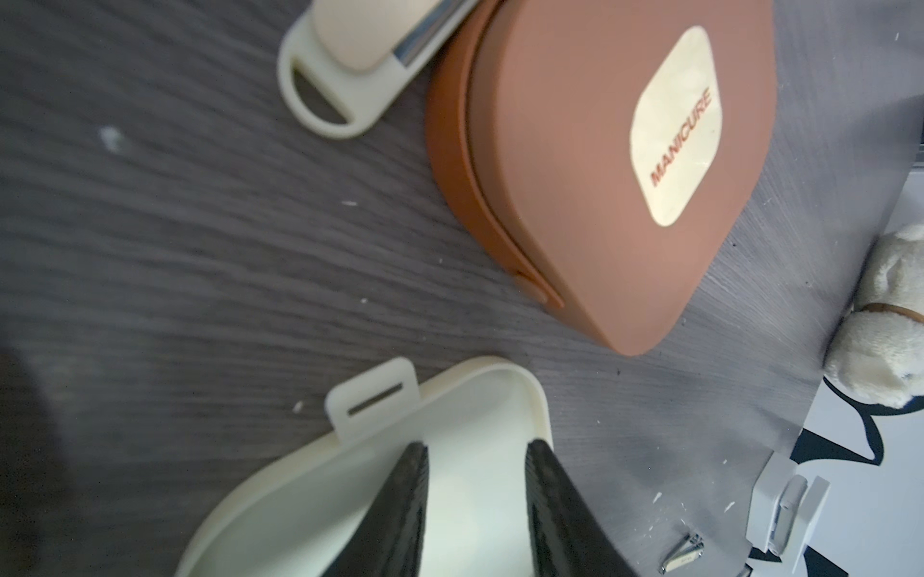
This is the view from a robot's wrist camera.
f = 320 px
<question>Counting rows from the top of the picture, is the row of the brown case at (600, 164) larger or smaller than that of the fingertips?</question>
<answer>smaller</answer>
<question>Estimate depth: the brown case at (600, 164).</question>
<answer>approx. 71 mm</answer>
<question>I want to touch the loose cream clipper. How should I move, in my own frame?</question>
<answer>left by 20 mm / up by 95 mm / forward by 6 mm</answer>
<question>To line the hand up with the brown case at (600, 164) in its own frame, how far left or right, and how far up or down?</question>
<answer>right by 29 mm / up by 77 mm</answer>
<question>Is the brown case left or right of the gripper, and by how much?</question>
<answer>right by 29 mm</answer>
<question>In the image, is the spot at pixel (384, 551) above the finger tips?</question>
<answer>no</answer>
